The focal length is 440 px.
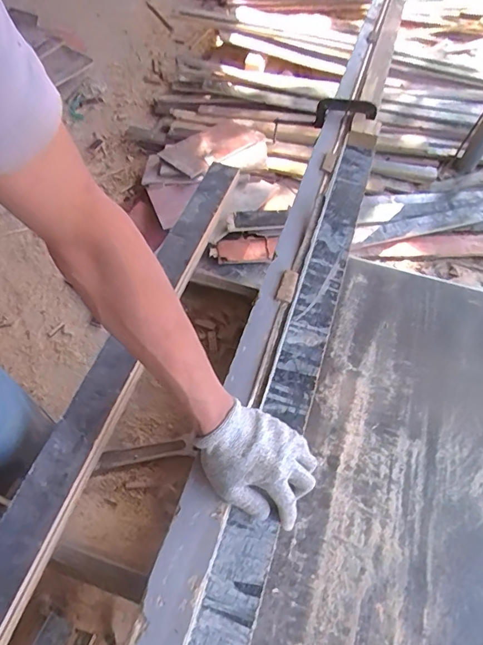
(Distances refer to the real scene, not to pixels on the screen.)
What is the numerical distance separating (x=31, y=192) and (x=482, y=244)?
1.819 meters

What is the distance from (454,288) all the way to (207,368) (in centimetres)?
52.5

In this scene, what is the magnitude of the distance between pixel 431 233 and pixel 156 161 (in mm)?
1324

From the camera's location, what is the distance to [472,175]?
2.010 metres

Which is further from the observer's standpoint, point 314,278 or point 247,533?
point 314,278

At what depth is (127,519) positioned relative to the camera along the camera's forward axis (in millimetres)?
616

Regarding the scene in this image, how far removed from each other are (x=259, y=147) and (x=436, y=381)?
5.449ft

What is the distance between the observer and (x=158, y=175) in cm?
216.0

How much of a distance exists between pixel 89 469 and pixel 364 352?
0.450m

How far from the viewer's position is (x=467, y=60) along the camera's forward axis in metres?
2.309

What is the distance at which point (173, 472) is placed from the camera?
66.6 centimetres

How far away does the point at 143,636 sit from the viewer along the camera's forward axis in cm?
43.9

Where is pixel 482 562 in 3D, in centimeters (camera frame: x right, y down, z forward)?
(29.3, 29.3, 53.8)

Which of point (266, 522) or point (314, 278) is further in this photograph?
point (314, 278)

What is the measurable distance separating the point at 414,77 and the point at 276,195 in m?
1.062

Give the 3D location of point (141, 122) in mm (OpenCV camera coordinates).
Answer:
(-532, -1065, 2353)

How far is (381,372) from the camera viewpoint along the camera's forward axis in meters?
0.695

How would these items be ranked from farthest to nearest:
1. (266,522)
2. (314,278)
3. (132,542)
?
(314,278)
(132,542)
(266,522)

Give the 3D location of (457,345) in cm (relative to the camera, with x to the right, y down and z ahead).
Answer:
(35.7, 3.8, 73.1)

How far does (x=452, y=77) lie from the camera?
2319mm

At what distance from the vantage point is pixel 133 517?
0.619 metres

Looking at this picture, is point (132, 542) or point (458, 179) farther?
point (458, 179)

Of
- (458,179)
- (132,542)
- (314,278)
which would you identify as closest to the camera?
(132,542)
